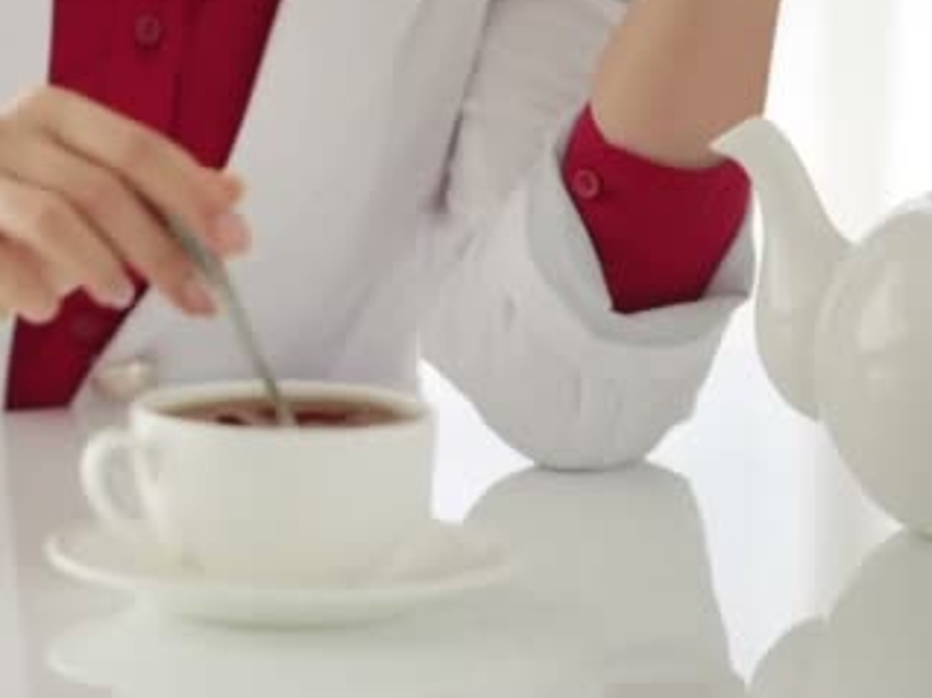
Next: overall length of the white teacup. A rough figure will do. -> 0.1 metres
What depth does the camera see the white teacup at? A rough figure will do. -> 1.3 metres
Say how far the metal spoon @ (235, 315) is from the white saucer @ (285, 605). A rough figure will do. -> 0.1 metres
